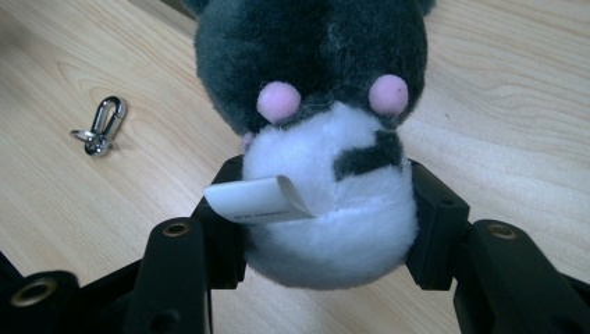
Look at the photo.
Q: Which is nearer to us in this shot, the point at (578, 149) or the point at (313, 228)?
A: the point at (313, 228)
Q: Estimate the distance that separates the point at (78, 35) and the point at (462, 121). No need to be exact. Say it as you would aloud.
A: thirty-one centimetres
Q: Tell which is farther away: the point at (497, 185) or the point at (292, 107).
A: the point at (497, 185)
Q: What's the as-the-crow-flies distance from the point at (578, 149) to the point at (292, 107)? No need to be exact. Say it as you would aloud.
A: nineteen centimetres
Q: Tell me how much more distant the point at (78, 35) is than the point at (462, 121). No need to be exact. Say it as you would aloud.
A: seven centimetres
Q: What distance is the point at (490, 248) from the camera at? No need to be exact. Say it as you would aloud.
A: six centimetres
